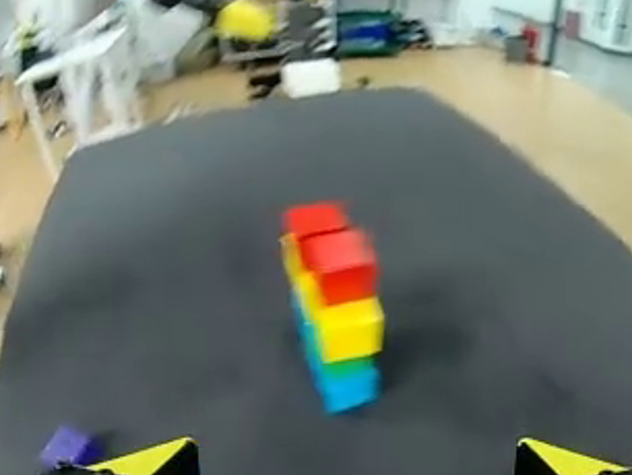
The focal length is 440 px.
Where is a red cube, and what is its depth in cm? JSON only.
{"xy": [339, 257], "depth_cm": 23.3}
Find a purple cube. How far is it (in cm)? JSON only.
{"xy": [67, 447], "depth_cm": 22.5}
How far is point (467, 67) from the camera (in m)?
3.331
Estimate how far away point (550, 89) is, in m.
3.057
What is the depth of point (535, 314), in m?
0.367
